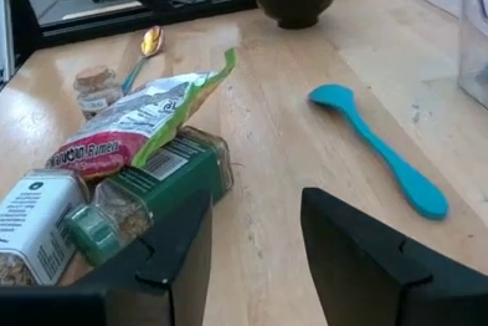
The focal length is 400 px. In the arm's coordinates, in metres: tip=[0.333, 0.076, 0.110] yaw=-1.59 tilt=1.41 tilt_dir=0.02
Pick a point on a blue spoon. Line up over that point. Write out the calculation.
Blue spoon: at (332, 95)
Where the gripper would land: below the picture
Offset right in the picture: about 0.072 m
Offset up in the picture: about 0.232 m
Picture right, in the arm's axes = (cos(yaw), sin(yaw)) = (cos(-1.59), sin(-1.59)) = (-0.019, -1.000)
Picture up, in the arm's axes = (-sin(yaw), cos(yaw)) = (1.000, -0.019)
Move = offset right * picture right + offset up * picture up = 0.072 * (-0.019, -1.000) + 0.232 * (1.000, -0.019) = (0.231, -0.076) m
Target = tip + move = (0.333, 0.076) + (0.231, -0.076) = (0.564, 0.000) m
Length of the move = sqrt(0.231^2 + (-0.076)^2) = 0.243 m
Lined up to begin with (within 0.02 m)? 0.243 >= 0.02, so no
